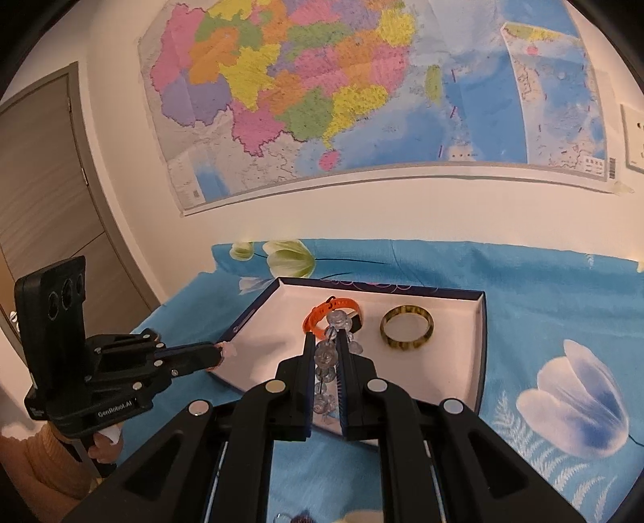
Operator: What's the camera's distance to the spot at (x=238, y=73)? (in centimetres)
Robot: Roughly 29.4 cm.
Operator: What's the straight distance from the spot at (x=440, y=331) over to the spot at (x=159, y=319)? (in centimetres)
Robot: Roughly 51.6 cm.
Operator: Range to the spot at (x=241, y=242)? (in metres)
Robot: Roughly 0.547 m.
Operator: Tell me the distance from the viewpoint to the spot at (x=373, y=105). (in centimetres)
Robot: Roughly 25.5 cm.
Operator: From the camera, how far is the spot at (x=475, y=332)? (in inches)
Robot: Roughly 9.0 in.
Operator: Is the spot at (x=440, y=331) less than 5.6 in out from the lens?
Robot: Nope.
